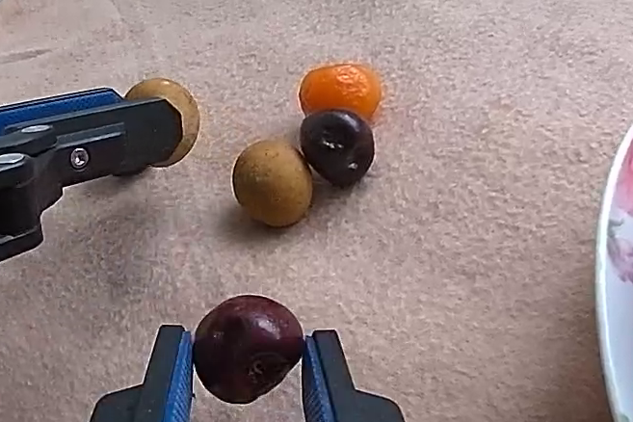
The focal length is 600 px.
Q1. How much distance separates the camera from the round brown fruit located at 271,181?
A. 17.8 cm
B. 34.9 cm
A1. A

Q2. I'd like to know the width of the round brown fruit located at 271,181.
A2. 2.3 cm

